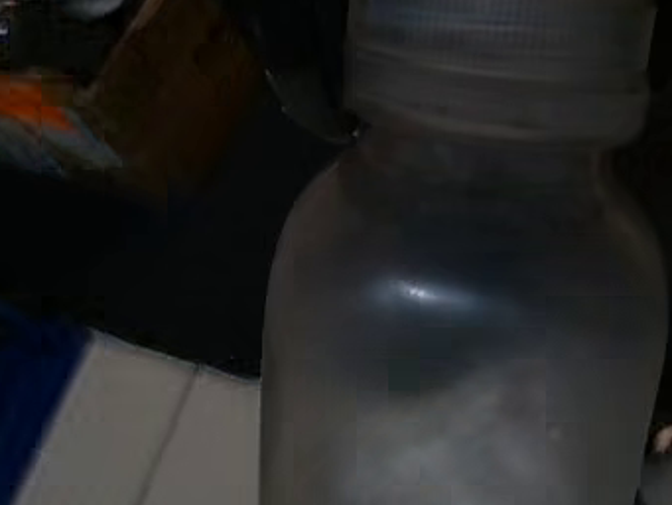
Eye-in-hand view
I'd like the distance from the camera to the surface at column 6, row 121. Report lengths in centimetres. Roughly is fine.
51
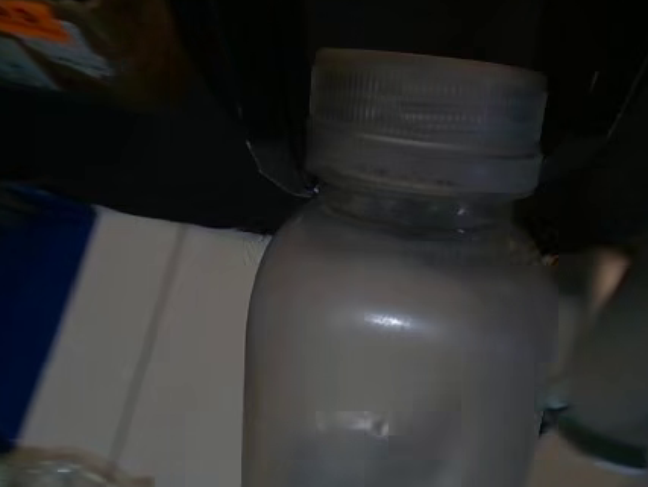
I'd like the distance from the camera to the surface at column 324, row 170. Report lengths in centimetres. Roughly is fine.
9
